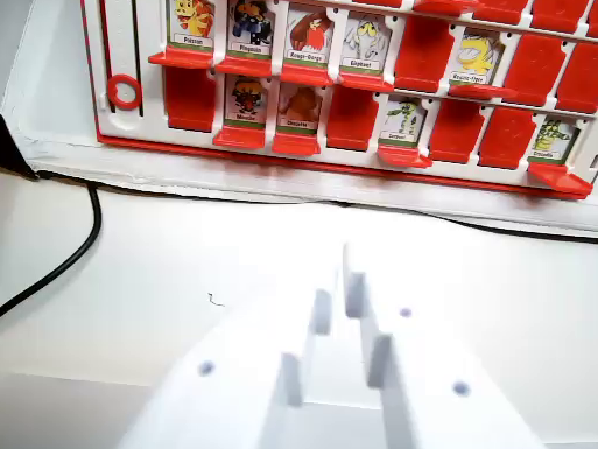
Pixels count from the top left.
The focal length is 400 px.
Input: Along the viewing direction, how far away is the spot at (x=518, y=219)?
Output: 271 mm.
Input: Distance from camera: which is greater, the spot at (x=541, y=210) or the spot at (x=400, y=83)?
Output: The spot at (x=541, y=210).
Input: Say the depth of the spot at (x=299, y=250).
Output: 261 mm.
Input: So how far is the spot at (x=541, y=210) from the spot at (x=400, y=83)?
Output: 132 mm.
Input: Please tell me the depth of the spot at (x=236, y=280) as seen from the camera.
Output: 252 mm.
